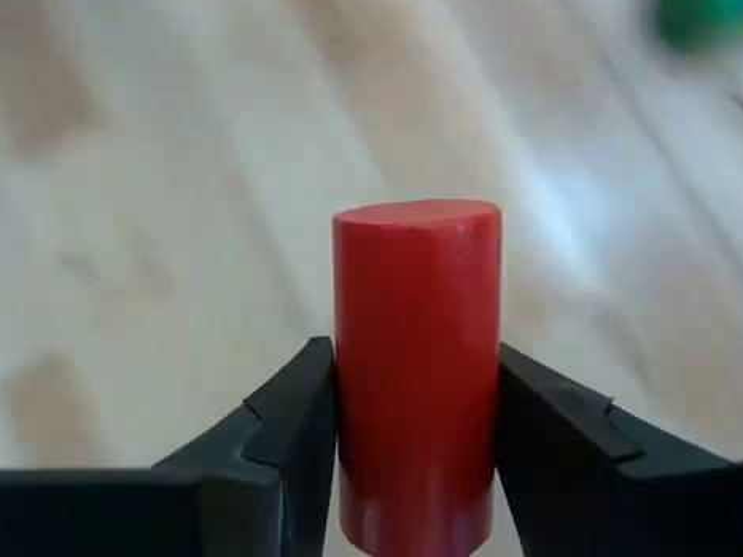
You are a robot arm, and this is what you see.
The straight-line distance between the gripper tips and the red cylinder seen at (414, 381) is 0.029 m.
